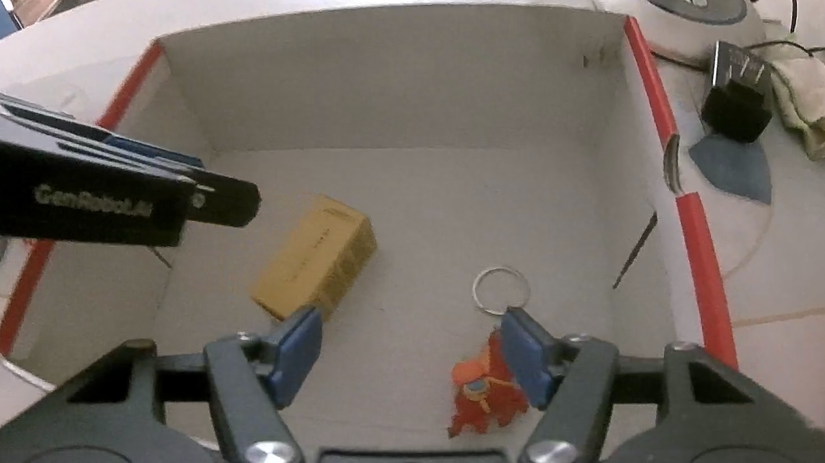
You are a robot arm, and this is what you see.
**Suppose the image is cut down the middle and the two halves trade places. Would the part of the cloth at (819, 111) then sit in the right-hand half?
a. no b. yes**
a.

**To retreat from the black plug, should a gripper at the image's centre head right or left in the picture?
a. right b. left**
b.

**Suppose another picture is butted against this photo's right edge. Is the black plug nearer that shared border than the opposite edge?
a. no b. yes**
b.

